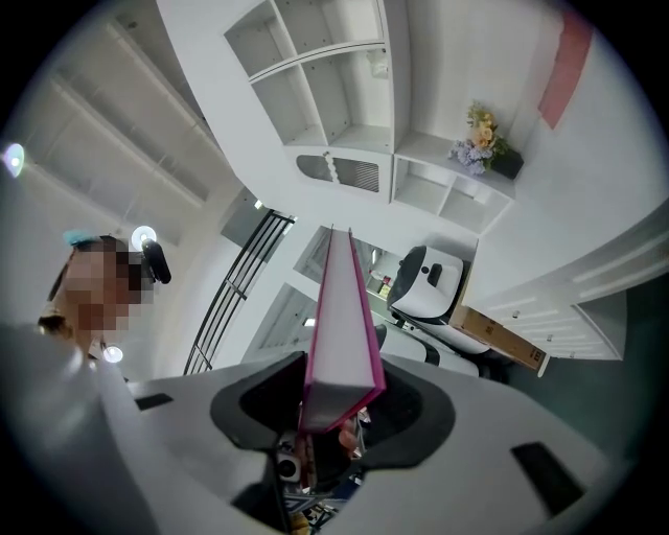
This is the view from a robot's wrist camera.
Distance of pixel (391,387) relative to pixel (338,365)? Give it in inches. A rough figure will do. -> roughly 1 inch
camera to pixel (338,365) distance pls
Give it in inches. A rough figure will do. -> roughly 3 inches
What distance is pixel (404,382) from the camera at? Give it in inches. A rough figure will do. -> roughly 2 inches
